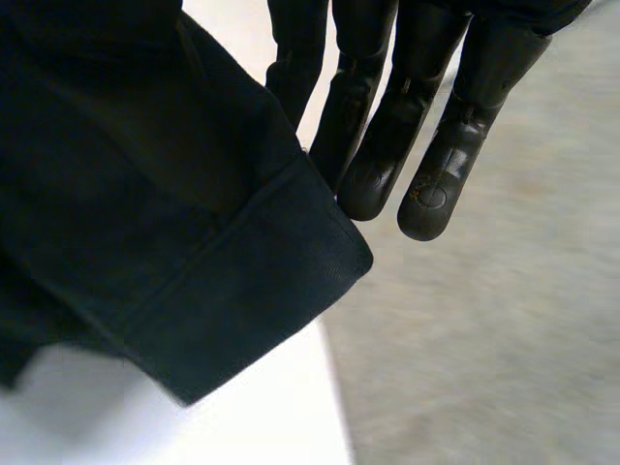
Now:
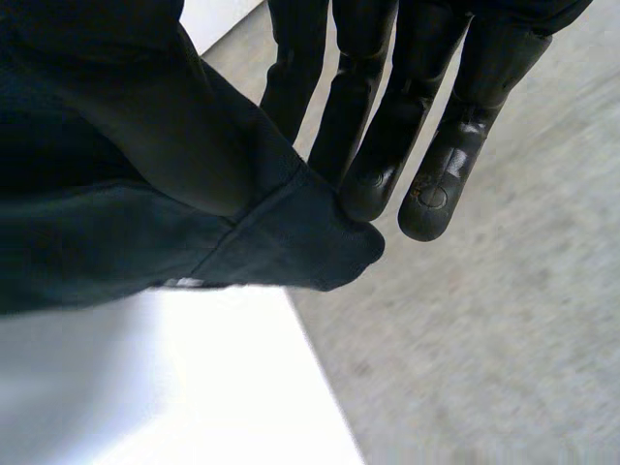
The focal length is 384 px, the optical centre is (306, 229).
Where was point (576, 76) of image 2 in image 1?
out of view
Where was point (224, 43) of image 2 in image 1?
hidden
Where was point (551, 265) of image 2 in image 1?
out of view
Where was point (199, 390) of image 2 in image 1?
out of view
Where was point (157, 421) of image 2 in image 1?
out of view
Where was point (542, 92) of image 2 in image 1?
out of view
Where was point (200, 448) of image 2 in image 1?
out of view
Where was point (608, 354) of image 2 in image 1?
out of view
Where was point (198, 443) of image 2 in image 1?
out of view
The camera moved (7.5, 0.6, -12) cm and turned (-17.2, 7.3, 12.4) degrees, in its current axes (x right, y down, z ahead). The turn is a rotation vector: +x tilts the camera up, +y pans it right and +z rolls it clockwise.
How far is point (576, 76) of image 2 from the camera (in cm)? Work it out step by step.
Same point in image 1: out of view, so can't triangulate
Depth ~ 58.7 cm
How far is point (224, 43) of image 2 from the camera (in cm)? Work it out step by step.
Same point in image 1: hidden, so can't triangulate
Depth ~ 89.1 cm
